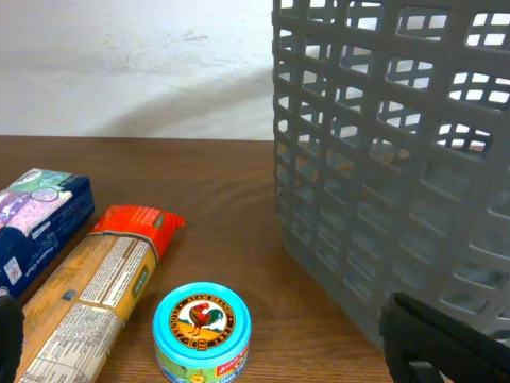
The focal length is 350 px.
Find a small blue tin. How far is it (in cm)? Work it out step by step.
Location: (203, 319)
Endpoints: (153, 332), (250, 332)
Size in pixels = 250 - 153 = 97 px
Real size: about 6.9 cm
Depth = focal length * real size / size in pixels = 350 * 6.9 / 97 = 24.9 cm
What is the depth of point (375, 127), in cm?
20.4
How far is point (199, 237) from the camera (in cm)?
38.9
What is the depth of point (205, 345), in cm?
23.9
